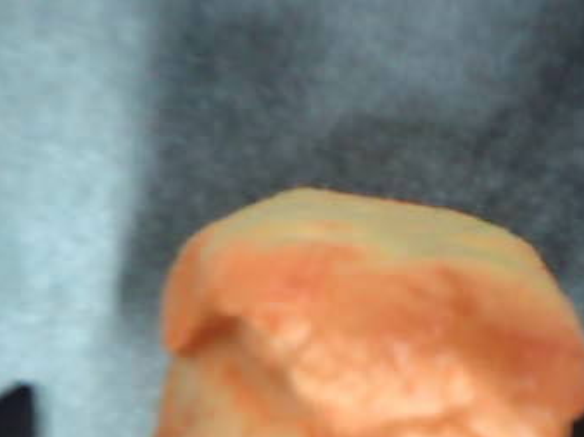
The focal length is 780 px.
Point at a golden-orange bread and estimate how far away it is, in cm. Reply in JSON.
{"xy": [382, 375], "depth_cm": 9.3}
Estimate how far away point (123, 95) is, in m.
0.126
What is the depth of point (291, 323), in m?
0.094
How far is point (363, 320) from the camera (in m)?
0.092
